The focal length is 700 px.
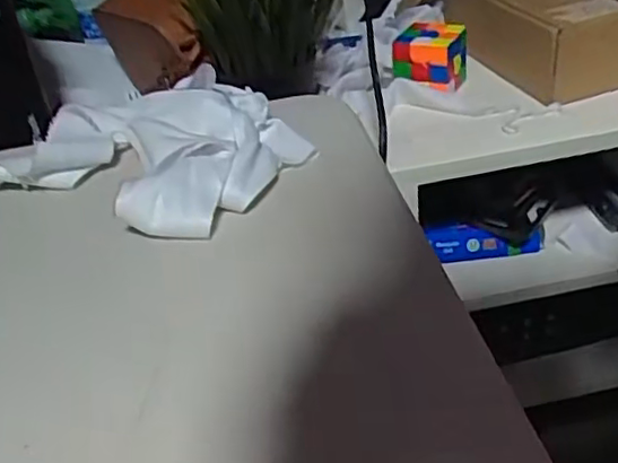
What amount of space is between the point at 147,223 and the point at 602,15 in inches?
18.13

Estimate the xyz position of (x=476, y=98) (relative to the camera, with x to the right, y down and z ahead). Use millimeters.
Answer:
(158, -126, 659)

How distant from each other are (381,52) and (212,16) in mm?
193

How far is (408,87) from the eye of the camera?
65.4 centimetres

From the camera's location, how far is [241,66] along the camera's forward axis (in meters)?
0.567

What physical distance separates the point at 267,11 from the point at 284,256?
291 millimetres

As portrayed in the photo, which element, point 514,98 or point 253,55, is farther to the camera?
point 514,98

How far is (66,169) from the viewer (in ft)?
1.284

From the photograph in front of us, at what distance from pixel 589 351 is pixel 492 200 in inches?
10.95

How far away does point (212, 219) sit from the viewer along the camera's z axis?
1.124 feet

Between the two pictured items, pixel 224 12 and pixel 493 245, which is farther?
pixel 493 245

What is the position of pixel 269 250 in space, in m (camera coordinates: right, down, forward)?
(-0.018, 0.009, 0.324)

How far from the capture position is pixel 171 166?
36.0 centimetres

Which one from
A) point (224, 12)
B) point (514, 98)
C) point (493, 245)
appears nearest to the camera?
point (224, 12)

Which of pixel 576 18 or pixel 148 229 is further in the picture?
pixel 576 18

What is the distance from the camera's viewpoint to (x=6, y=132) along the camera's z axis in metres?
0.561

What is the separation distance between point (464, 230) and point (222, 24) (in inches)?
12.68

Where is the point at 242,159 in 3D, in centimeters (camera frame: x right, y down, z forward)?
(-3.4, -3.7, 36.4)

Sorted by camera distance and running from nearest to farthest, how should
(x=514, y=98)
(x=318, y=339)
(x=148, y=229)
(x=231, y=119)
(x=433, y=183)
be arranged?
(x=318, y=339) → (x=148, y=229) → (x=231, y=119) → (x=433, y=183) → (x=514, y=98)

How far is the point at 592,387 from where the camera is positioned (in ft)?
2.593

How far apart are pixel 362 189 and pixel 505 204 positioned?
0.347 meters

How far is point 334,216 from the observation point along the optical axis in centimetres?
34.5

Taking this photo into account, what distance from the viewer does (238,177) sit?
356 mm
